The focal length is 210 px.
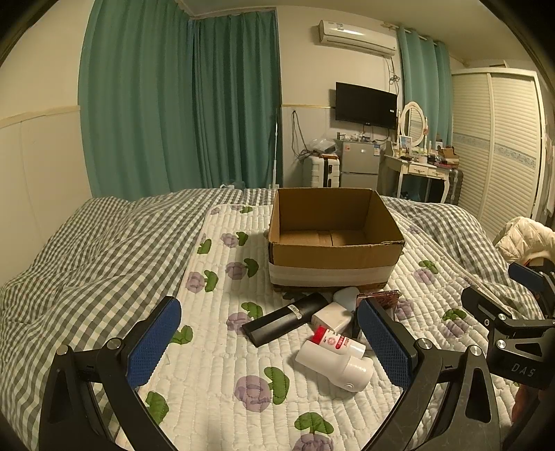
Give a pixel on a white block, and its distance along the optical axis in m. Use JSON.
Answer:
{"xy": [331, 317], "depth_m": 0.293}

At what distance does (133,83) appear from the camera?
0.878 metres

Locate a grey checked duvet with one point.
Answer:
[80, 264]

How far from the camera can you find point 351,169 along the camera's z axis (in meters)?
1.760

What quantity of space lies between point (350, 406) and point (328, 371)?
2.26 inches

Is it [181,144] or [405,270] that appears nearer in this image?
[405,270]

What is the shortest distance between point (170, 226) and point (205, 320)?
8.54 inches

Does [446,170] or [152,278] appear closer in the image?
[152,278]

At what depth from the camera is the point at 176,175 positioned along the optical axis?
1623 mm

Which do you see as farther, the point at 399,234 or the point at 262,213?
the point at 262,213

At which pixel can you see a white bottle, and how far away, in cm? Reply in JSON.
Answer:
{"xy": [336, 368], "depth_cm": 20.5}

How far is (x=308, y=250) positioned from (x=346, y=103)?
2107 millimetres

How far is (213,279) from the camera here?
36.0 centimetres

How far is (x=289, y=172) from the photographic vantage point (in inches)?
85.69

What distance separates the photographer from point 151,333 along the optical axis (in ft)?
0.237

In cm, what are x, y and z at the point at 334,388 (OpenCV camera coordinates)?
(7.9, 18.1, 20.1)

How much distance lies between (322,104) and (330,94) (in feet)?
0.455

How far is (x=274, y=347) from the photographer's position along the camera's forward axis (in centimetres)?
25.6

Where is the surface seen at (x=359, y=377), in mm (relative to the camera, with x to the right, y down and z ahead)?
(102, 158, 187)

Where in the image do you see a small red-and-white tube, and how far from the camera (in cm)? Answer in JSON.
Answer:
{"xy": [335, 342], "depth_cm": 24.4}

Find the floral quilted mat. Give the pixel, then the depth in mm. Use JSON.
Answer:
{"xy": [222, 368], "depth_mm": 221}

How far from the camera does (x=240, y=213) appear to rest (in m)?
0.549
